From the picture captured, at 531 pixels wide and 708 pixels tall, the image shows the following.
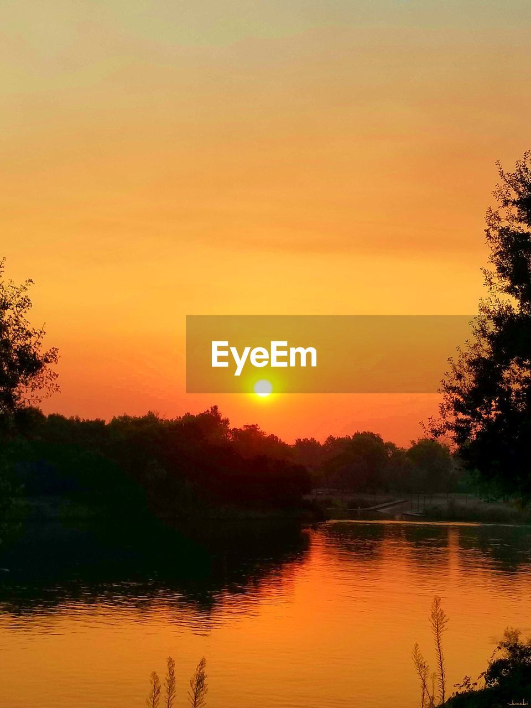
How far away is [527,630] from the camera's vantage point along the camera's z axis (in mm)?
49219

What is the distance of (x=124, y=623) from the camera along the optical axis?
49.6 m

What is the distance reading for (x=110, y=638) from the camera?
149 ft

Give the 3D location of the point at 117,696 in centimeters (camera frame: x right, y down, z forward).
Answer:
(-561, 1298, 3381)

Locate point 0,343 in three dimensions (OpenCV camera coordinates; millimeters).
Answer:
(-11059, -427, 37156)

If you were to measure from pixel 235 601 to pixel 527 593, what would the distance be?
21743mm

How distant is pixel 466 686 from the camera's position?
100 ft

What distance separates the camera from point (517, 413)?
37.2 meters

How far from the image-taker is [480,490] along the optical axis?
138 ft

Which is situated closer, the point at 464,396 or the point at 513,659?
the point at 513,659

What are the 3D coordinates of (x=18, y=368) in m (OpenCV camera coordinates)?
(-10.42, 0.62, 37.59)

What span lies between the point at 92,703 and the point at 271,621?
833 inches

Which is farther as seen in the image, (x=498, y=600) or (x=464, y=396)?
(x=498, y=600)

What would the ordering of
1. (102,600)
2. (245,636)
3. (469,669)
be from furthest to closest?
1. (102,600)
2. (245,636)
3. (469,669)

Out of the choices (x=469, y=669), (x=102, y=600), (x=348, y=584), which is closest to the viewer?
(x=469, y=669)

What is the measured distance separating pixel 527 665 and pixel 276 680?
40.3ft

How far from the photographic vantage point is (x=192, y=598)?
59.5m

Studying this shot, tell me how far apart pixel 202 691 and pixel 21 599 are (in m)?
45.3

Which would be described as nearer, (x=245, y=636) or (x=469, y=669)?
(x=469, y=669)

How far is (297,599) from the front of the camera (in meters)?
61.6

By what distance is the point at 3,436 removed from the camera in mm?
37750

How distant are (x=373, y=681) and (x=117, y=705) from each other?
36.4 feet

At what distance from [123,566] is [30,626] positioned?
3012 cm
